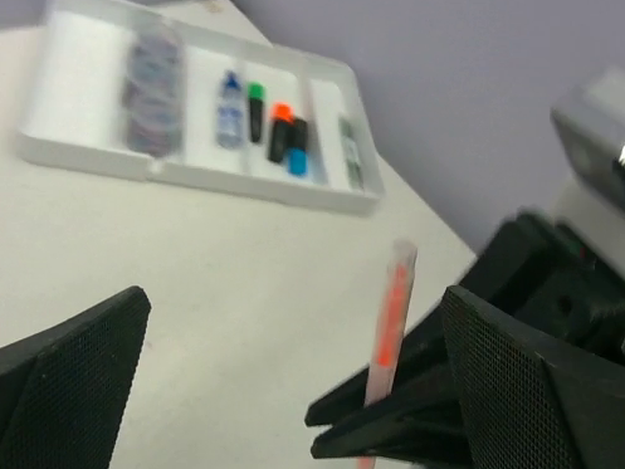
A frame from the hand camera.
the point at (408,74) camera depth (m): 0.736
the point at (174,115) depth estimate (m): 0.575
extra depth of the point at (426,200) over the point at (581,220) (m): 0.619
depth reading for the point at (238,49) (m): 0.739
